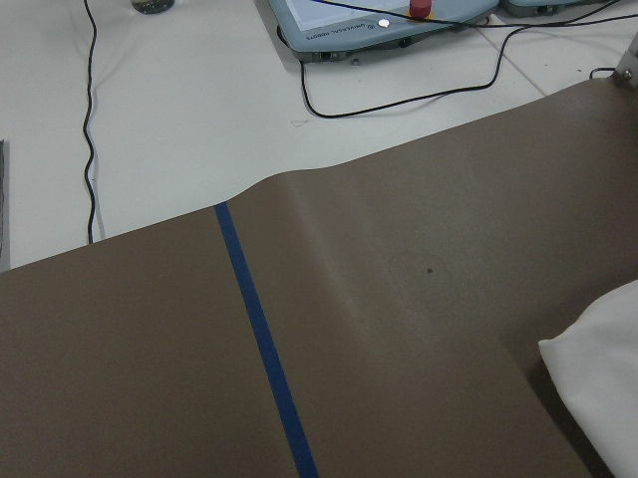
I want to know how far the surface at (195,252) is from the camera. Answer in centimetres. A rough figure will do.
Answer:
34 cm
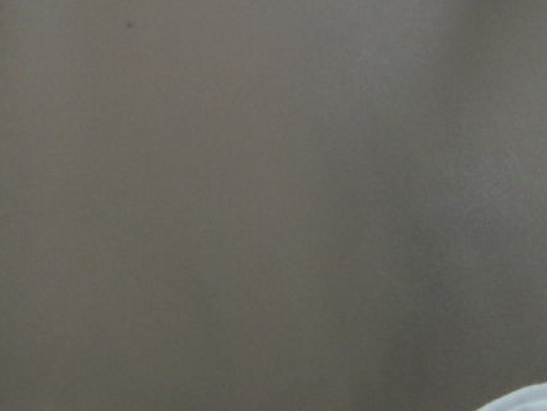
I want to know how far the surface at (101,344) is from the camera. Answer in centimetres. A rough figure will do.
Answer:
25 cm
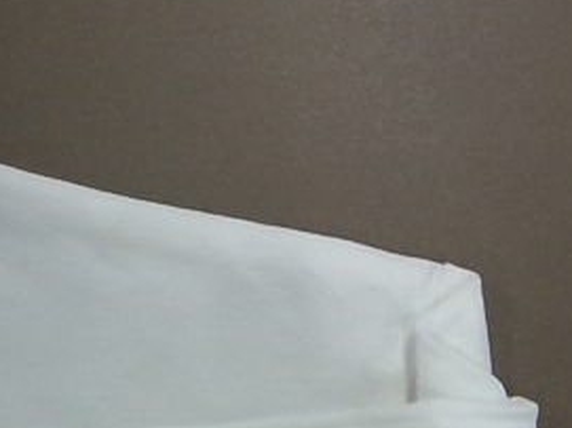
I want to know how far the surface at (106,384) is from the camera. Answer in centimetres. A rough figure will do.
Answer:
24 cm
